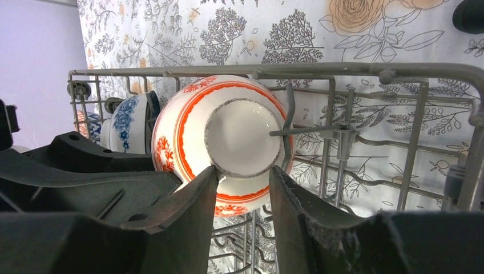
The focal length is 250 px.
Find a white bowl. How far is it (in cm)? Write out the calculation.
Pixel: (219, 117)
Edge pixels: (157, 120), (280, 164)
Apparent span = sqrt((280 - 157)^2 + (164 - 120)^2) = 131 px
Physical span ≈ 9.4 cm
Distance from the camera = focal length * physical span / apparent span = 250 * 9.4 / 131 = 17.9 cm
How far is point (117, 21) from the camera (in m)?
0.421
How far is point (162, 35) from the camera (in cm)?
33.3
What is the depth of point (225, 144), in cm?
16.3
